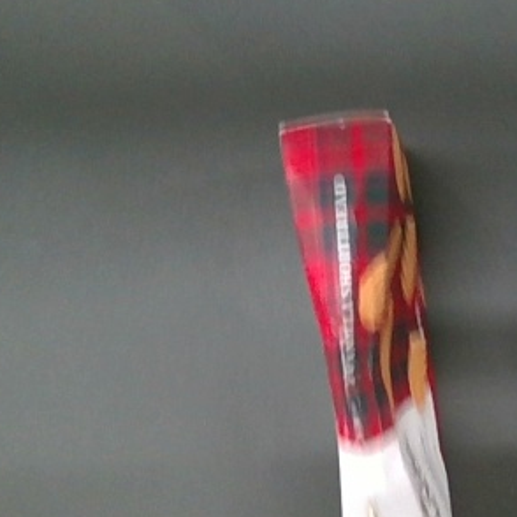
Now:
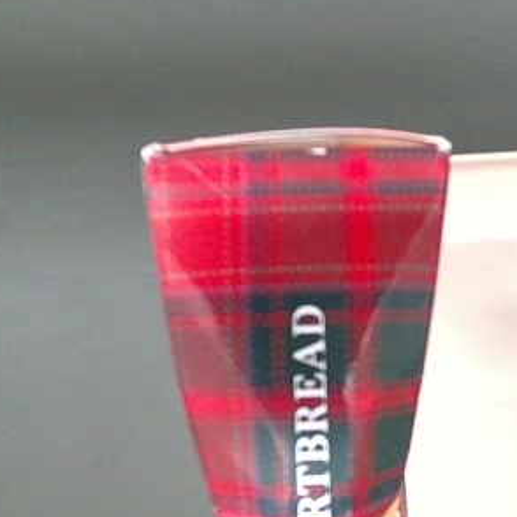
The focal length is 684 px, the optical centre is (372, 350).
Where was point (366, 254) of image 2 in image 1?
moved
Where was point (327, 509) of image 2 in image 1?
moved
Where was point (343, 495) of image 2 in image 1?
moved
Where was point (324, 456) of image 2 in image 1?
moved
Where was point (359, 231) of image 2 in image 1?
moved
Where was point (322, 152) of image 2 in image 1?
moved
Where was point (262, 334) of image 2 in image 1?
moved
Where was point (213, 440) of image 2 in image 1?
moved
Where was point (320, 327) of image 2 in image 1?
moved
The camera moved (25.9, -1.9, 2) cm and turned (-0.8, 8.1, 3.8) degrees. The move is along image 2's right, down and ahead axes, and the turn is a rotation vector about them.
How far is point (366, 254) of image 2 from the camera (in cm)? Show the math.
In image 1: it moved, so can't triangulate
Estimated depth ≈ 8.4 cm
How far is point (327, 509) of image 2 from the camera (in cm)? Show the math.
In image 1: it moved, so can't triangulate
Estimated depth ≈ 8.9 cm
